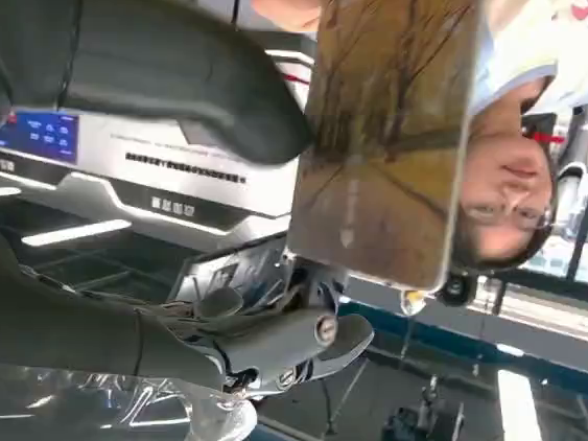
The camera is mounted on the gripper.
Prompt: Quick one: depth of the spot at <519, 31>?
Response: Roughly 61.6 cm.

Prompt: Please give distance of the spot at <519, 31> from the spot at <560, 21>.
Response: It comes to 6.0 cm.

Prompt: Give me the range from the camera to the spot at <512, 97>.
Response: 72.0 cm from the camera.

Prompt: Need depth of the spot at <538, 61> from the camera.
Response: Approximately 66.3 cm.

